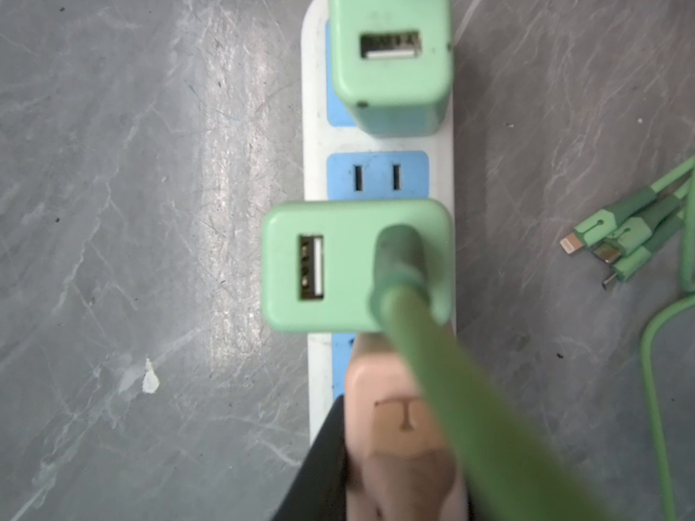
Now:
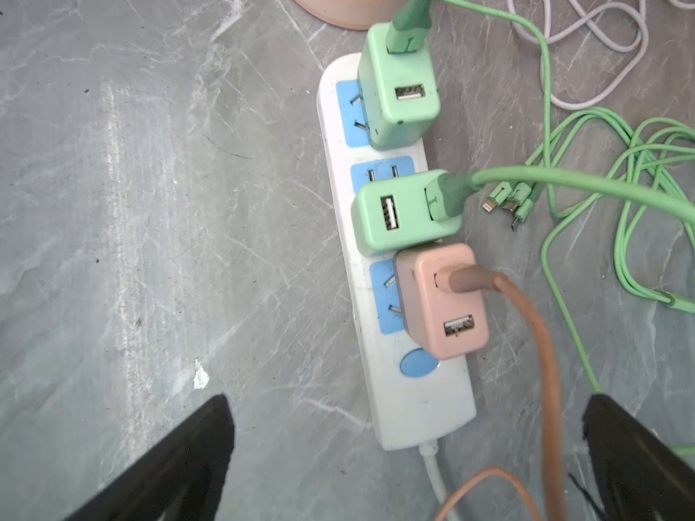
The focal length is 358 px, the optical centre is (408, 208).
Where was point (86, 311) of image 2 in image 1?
[43, 275]
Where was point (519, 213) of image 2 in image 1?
[621, 267]
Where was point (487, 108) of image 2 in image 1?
[604, 85]
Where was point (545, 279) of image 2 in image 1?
[643, 373]
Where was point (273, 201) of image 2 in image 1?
[258, 182]
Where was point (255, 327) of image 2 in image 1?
[216, 339]
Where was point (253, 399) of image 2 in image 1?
[204, 423]
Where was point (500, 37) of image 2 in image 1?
out of view
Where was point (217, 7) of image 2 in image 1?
out of view
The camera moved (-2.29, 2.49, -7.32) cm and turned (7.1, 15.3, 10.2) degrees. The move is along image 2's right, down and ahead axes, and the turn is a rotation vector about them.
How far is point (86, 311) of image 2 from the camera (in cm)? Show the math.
Match in image 1: (43, 275)
Lens distortion: small
Without the rotation = (43, 275) rotated by (-7.1, -15.3, -10.2) degrees = (-233, 473)
Parallax in x = -233 − 86 = -319 px
Pixels from centre = -233 − 408 = -641 px
Depth = (focal length × move right − pixels from centre × move ahead) / parallax = (358 × (-2.29) − (-641) × (-7.32)) / (-319) = (-819.82 − 4692.12) / (-319) = -5511.94 / (-319) = 17.3 cm
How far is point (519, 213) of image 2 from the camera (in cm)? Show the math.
Match in image 1: (621, 267)
Lens distortion: small
Without the rotation = (621, 267) rotated by (-7.1, -15.3, -10.2) degrees = (520, 277)
Parallax in y = 277 − 213 = 64 px
Pixels from centre = 277 − 208 = 69 px
Depth = (focal length × move down − pixels from centre × move ahead) / parallax = (358 × 2.49 − 69 × (-7.32)) / 64 = (891.42 − (-505.08)) / 64 = 1396.5 / 64 = 21.8 cm
